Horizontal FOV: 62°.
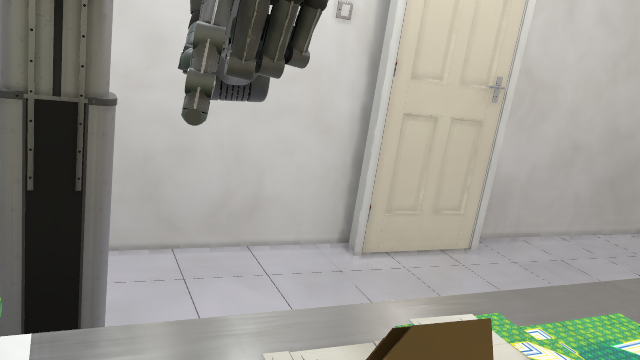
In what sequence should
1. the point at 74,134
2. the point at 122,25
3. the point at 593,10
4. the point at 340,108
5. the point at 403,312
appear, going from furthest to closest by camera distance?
1. the point at 593,10
2. the point at 340,108
3. the point at 122,25
4. the point at 74,134
5. the point at 403,312

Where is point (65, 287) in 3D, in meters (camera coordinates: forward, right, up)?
(1.210, -0.578, -0.244)

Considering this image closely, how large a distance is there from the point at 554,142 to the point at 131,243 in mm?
2795

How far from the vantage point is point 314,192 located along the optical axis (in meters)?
2.969

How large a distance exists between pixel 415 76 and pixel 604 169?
2.005 metres

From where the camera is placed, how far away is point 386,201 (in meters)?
2.990

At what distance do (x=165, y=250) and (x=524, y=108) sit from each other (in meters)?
2.380

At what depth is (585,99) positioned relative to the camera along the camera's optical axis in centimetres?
365.6

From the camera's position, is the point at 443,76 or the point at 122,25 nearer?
the point at 122,25

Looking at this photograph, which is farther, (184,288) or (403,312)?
(184,288)

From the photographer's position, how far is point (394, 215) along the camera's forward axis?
3042 mm

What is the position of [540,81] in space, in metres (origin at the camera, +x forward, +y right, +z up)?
(3.435, 1.423, 0.635)

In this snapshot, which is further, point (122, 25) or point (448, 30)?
point (448, 30)

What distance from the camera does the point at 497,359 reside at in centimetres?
60.5

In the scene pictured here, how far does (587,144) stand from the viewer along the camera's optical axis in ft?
12.455

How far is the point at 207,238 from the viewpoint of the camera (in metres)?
2.779

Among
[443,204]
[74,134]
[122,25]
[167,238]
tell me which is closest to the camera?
[74,134]

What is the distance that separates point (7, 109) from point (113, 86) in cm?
137.8

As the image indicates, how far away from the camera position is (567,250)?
3.646 meters

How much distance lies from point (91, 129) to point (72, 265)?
0.316 meters

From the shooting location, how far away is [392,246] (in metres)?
3.102

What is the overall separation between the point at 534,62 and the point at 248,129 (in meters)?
1.907

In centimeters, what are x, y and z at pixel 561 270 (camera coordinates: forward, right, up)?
(324.8, 147.3, -55.2)
